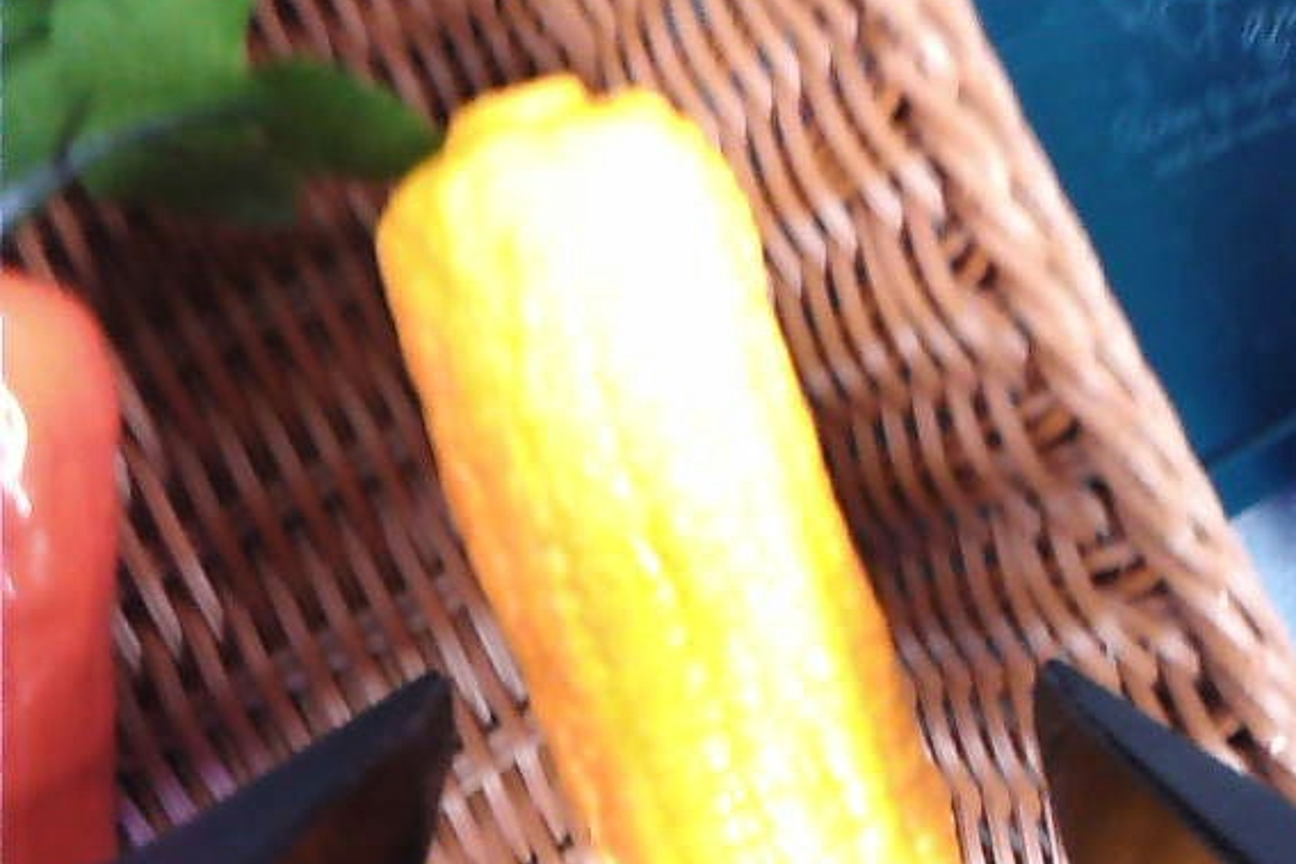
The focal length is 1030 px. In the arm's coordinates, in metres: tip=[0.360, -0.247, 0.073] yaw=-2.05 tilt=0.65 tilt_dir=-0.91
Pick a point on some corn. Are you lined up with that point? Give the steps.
Corn: at (674, 580)
Where the gripper would land if lowered vertically: (755, 694)
Offset right in the picture ≈ -0.012 m
Offset up in the picture ≈ 0.013 m
Picture right, in the arm's axes = (cos(yaw), sin(yaw)) = (cos(-2.05), sin(-2.05)) = (-0.461, -0.887)
Picture up, in the arm's axes = (-sin(yaw), cos(yaw)) = (0.887, -0.461)
Move = offset right × picture right + offset up × picture up = -0.012 × (-0.461, -0.887) + 0.013 × (0.887, -0.461) = (0.017, 0.005) m
Goal = tip + move = (0.360, -0.247) + (0.017, 0.005) = (0.377, -0.242) m
Length of the move = √(0.017² + 0.005²) = 0.018 m
Lined up (within 0.02 m)? 0.018 < 0.02, so yes
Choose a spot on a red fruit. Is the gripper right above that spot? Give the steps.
Red fruit: at (49, 580)
Where the gripper would land if lowered vertically: (755, 694)
Offset right in the picture ≈ -0.075 m
Offset up in the picture ≈ 0.013 m
Picture right, in the arm's axes = (cos(yaw), sin(yaw)) = (cos(-2.05), sin(-2.05)) = (-0.461, -0.887)
Picture up, in the arm's axes = (-sin(yaw), cos(yaw)) = (0.887, -0.461)
Move = offset right × picture right + offset up × picture up = -0.075 × (-0.461, -0.887) + 0.013 × (0.887, -0.461) = (0.046, 0.061) m
Goal = tip + move = (0.360, -0.247) + (0.046, 0.061) = (0.406, -0.186) m
Length of the move = √(0.046² + 0.061²) = 0.076 m
Lined up (within 0.02 m)? 0.076 ≥ 0.02, so no
